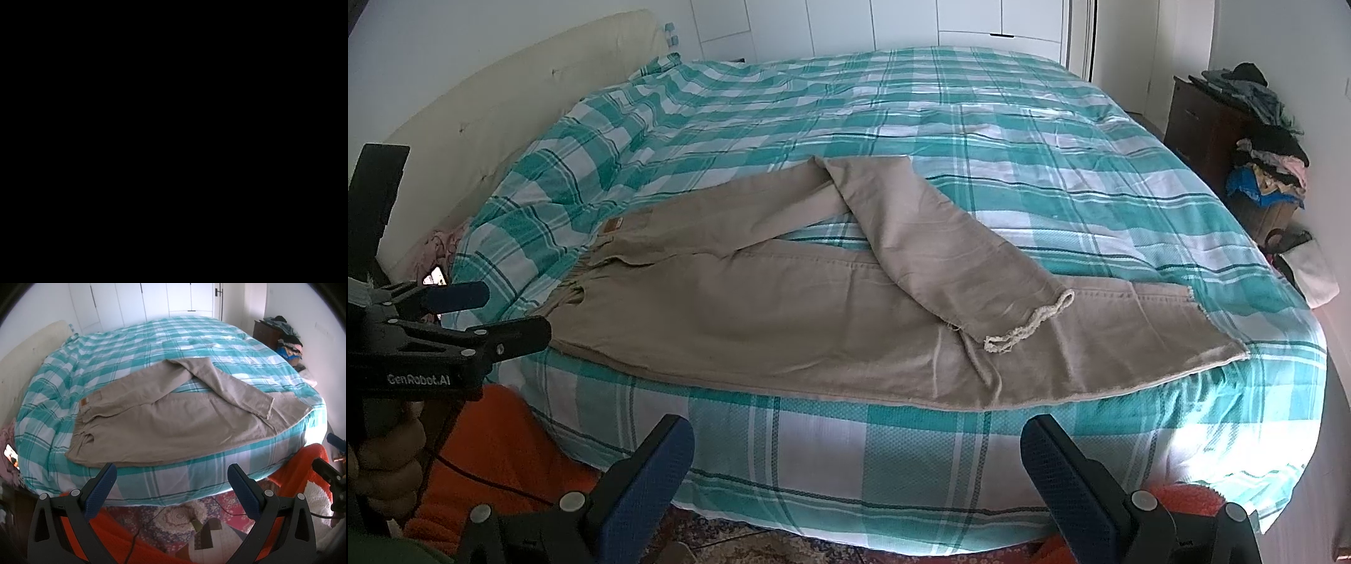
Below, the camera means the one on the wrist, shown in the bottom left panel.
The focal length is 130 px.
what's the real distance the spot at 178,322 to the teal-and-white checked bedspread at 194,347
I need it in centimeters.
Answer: 76.3 centimeters
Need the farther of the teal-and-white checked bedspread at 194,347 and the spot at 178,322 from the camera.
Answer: The spot at 178,322
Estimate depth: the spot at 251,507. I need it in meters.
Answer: 0.062 meters
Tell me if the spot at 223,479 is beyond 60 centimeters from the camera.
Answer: No
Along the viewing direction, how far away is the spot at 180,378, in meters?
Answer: 0.469 meters
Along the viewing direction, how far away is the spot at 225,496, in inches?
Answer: 25.2 inches
